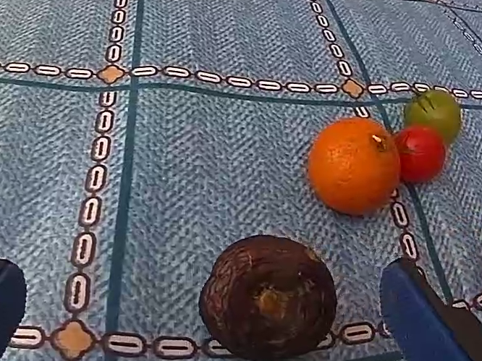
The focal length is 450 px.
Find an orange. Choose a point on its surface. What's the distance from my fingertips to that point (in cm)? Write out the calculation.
Where the fingertips would meet: pixel (198, 257), depth: about 13.1 cm
Orange: pixel (354, 163), depth: about 15.9 cm
Ahead = object depth - fingertip depth = 15.9 - 13.1 = 2.8 cm
Right of the fingertips: about 5.8 cm
Down from the fingertips: about -2.6 cm
Total distance = sqrt(ahead^2 + right^2 + down^2) = sqrt(2.8^2 + 5.8^2 + (-2.6)^2) = 6.9 cm
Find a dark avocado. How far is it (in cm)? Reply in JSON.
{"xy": [270, 294], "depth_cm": 11.8}
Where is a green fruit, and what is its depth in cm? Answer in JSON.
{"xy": [435, 108], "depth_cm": 19.1}
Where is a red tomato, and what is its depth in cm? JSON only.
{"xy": [419, 144], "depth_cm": 17.9}
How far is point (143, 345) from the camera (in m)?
0.13
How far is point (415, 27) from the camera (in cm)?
28.8
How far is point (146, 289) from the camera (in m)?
0.14
